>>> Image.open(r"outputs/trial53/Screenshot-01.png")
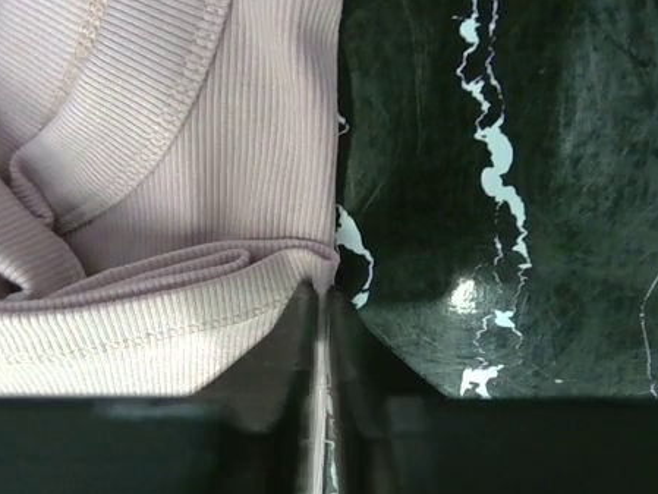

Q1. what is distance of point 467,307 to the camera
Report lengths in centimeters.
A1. 14.7 cm

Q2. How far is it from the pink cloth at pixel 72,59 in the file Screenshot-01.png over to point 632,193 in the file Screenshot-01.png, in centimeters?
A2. 12.9 cm

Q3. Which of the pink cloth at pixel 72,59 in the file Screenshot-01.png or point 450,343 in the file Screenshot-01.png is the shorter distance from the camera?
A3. the pink cloth at pixel 72,59 in the file Screenshot-01.png

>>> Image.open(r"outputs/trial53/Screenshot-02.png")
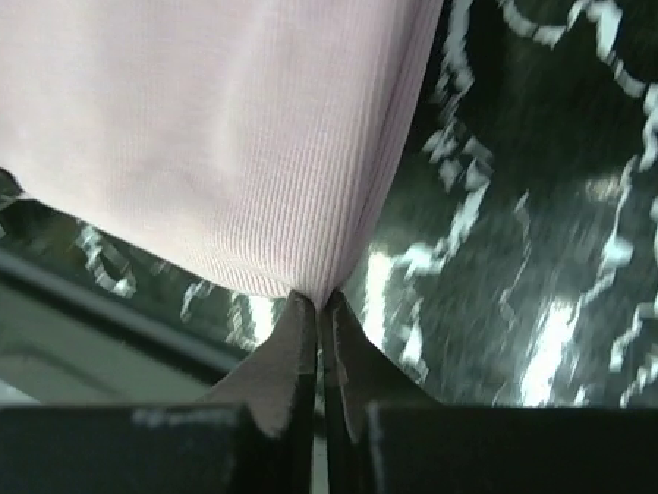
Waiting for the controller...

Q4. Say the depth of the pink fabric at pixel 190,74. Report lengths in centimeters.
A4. 15.7 cm

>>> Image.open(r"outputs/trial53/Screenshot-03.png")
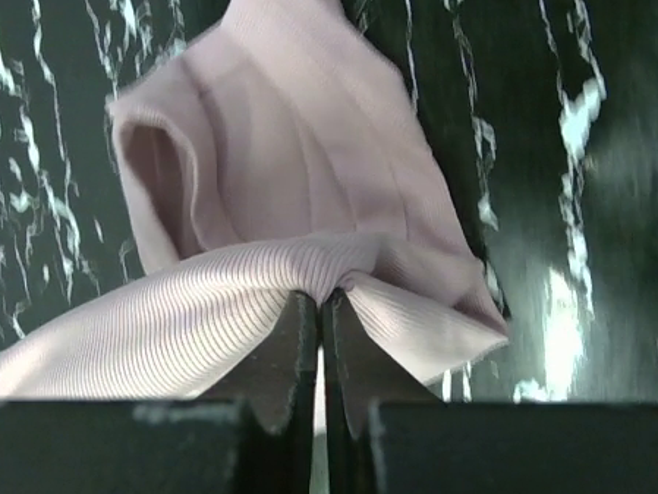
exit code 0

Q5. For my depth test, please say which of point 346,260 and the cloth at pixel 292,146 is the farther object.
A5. the cloth at pixel 292,146

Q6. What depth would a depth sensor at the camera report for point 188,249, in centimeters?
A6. 28.4 cm

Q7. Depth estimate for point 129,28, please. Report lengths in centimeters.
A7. 29.1 cm

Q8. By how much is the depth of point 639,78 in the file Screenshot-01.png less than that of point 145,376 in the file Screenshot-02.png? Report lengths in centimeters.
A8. 20.2 cm

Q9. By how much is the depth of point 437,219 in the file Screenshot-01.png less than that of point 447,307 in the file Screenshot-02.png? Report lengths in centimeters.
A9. 5.1 cm

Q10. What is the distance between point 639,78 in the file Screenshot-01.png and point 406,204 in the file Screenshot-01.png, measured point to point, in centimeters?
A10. 5.6 cm

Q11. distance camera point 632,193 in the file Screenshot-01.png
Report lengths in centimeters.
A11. 12.7 cm

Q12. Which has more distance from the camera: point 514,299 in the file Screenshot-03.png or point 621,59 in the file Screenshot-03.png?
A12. point 514,299 in the file Screenshot-03.png

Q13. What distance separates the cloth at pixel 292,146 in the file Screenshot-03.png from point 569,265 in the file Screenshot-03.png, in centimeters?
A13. 13.4 cm

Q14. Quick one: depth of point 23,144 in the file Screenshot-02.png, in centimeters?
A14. 19.2 cm

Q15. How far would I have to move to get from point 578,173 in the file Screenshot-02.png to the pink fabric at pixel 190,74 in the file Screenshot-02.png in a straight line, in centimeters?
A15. 10.6 cm

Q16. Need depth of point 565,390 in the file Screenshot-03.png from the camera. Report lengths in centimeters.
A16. 26.6 cm

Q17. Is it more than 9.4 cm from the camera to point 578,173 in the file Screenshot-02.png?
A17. yes

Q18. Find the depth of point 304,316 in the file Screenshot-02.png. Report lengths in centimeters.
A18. 11.9 cm

